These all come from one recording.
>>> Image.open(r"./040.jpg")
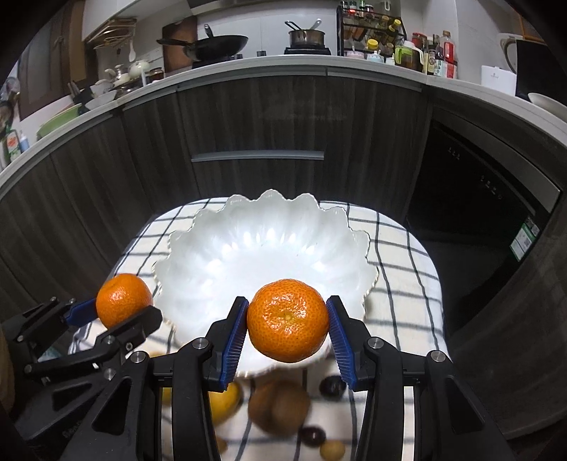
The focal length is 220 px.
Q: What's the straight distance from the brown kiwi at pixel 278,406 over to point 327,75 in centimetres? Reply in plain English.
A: roughly 85.6 cm
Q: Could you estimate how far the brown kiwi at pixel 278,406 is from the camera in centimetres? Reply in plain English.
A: 15.7 cm.
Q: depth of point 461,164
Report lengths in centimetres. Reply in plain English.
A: Looks like 44.4 cm.
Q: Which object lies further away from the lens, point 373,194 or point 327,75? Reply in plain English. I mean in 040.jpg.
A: The farther one is point 373,194.
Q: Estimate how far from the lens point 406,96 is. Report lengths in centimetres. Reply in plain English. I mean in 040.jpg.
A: Roughly 56.9 cm.
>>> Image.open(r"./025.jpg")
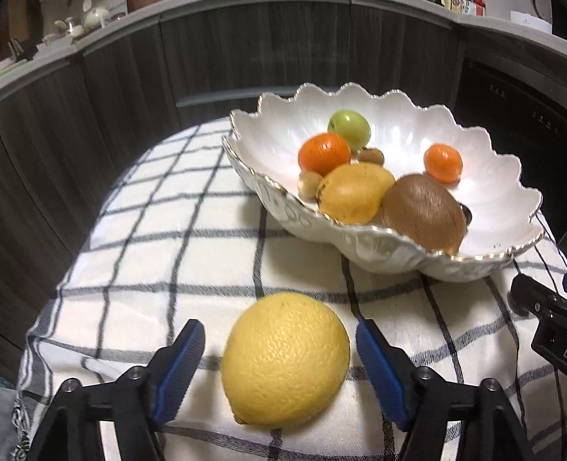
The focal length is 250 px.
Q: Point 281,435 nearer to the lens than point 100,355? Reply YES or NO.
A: YES.
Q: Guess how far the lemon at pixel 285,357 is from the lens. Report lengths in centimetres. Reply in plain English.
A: 8.3 cm.
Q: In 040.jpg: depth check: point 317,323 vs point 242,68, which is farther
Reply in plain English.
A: The farther one is point 242,68.
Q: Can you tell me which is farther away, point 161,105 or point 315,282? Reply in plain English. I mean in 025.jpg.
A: Point 161,105 lies farther out.
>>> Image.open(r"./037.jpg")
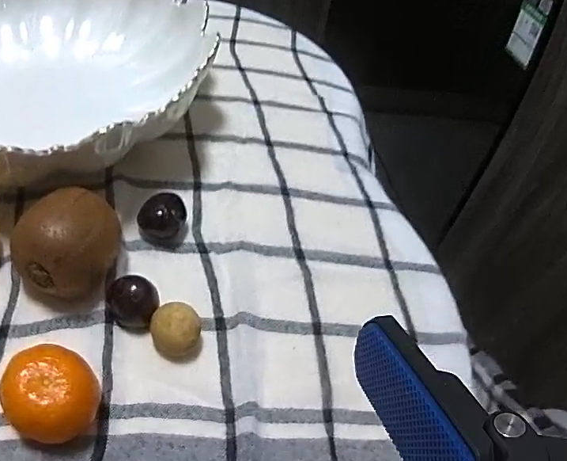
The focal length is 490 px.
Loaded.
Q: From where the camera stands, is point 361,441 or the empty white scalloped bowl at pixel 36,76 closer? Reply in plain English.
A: Point 361,441.
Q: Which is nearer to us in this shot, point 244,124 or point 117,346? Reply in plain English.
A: Going with point 117,346.
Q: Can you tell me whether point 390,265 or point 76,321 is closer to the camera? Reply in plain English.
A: Should be point 76,321.
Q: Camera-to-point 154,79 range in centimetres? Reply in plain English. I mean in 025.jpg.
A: It's roughly 69.0 cm from the lens.
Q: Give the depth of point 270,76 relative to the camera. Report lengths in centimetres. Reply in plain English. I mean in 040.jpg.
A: Roughly 60.9 cm from the viewpoint.
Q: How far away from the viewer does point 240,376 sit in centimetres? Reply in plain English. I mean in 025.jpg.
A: 8.2 cm from the camera.
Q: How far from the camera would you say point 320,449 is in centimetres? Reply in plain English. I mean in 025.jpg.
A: Approximately 8.8 cm.
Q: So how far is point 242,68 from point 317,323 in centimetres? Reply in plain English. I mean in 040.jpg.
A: Estimated: 82.7 cm.
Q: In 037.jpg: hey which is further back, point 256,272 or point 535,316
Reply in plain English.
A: Point 535,316 is more distant.
